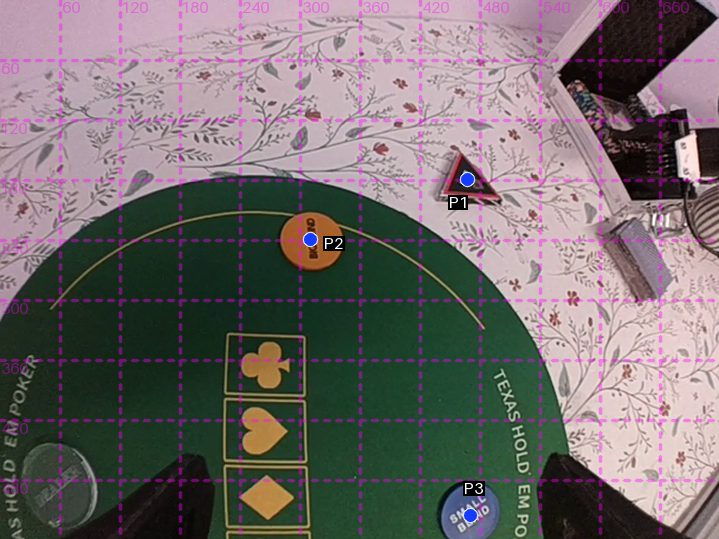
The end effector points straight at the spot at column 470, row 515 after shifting 3 inches right and 7 inches down.
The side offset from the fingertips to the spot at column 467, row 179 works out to 3 inches right.
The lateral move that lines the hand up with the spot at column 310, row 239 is 2 inches left.
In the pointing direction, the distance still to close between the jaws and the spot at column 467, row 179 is 12 inches.
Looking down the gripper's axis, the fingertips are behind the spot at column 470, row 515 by 4 inches.
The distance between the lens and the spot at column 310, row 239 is 12 inches.
